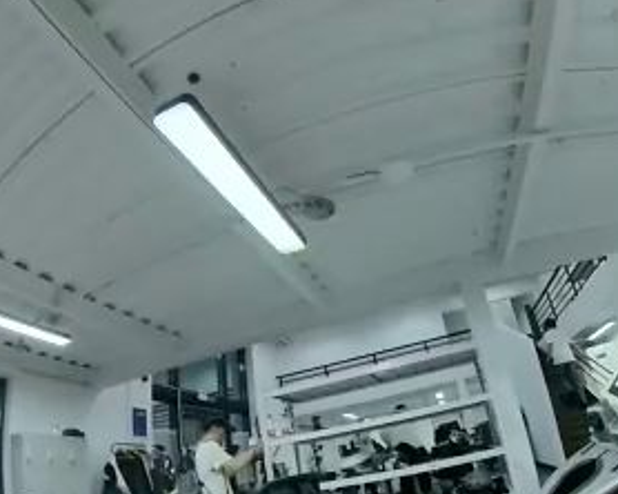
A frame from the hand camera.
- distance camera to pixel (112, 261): 2.82 metres
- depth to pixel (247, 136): 2.05 metres
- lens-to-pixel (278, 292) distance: 3.58 metres
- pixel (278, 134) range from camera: 2.06 metres
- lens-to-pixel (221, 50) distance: 1.63 metres
